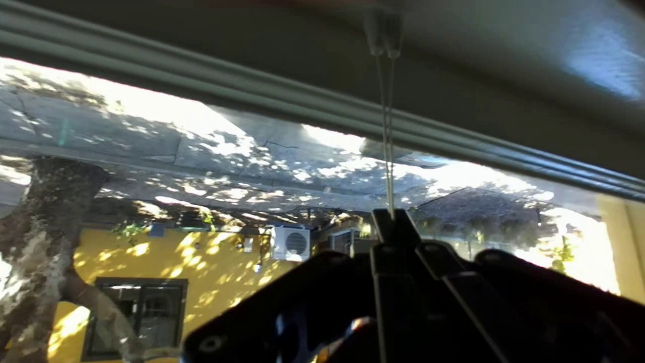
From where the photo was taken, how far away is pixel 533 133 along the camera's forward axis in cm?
28.3

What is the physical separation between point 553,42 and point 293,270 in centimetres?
22.6

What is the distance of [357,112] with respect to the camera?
0.719 ft

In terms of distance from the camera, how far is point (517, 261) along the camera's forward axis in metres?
0.12

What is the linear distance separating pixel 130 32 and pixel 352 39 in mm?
118

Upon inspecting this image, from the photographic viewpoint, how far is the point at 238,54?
18.9 cm

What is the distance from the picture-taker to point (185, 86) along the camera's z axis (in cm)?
18.9

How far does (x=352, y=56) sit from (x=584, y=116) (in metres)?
0.24

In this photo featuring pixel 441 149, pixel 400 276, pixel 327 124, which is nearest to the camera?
pixel 400 276

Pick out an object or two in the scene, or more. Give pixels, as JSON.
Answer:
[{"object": "thin two-stranded cord", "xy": [391, 176]}]

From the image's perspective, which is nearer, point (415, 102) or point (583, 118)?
point (415, 102)

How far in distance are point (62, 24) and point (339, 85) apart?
0.13 metres

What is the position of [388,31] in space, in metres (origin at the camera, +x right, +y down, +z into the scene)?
(0.035, -0.086, 0.207)

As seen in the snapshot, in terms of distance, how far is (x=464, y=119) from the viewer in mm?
249

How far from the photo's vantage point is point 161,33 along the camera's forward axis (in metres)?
0.17

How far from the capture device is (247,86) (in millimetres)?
195

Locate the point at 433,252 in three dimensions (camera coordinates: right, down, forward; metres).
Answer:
(0.037, 0.023, 0.126)

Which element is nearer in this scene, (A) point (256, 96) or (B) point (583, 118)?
(A) point (256, 96)
